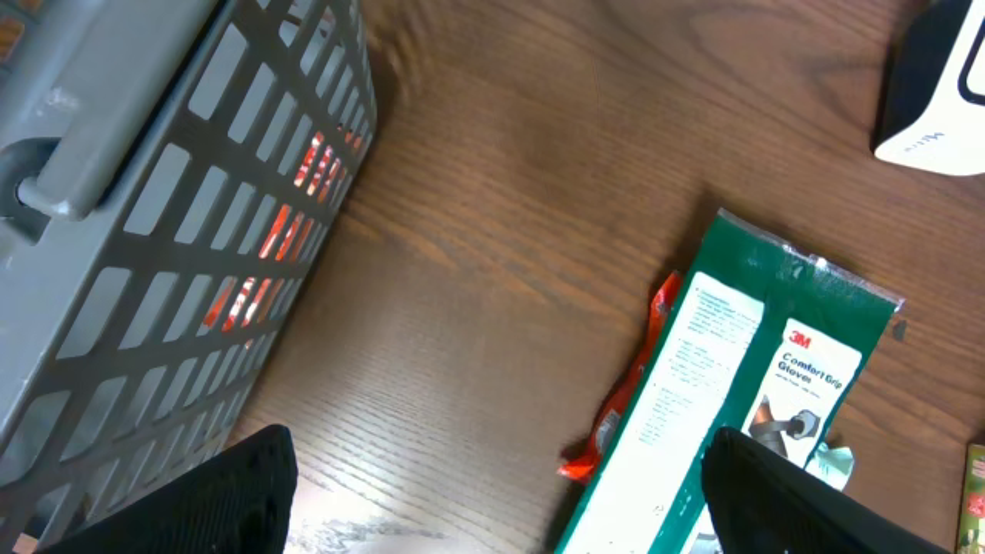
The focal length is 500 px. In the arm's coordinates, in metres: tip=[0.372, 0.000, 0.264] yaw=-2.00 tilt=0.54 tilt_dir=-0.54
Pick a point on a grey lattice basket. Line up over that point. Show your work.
Grey lattice basket: pixel (159, 245)
Where the gripper would land: (468, 354)
Offset right in the image ≈ -0.096 m
Offset up in the image ≈ 0.045 m
Image right, in the arm's axes = (cos(yaw), sin(yaw)) = (cos(-2.00), sin(-2.00)) = (-0.416, -0.909)
Image up, in the arm's axes = (-sin(yaw), cos(yaw)) = (0.909, -0.416)
Move = offset right * image right + offset up * image up = -0.096 * (-0.416, -0.909) + 0.045 * (0.909, -0.416) = (0.081, 0.069) m
Target = tip + move = (0.372, 0.000) + (0.081, 0.069) = (0.453, 0.069) m
Distance to move = sqrt(0.081^2 + 0.069^2) = 0.106 m
Already lined up (within 0.02 m)? 0.106 >= 0.02, so no
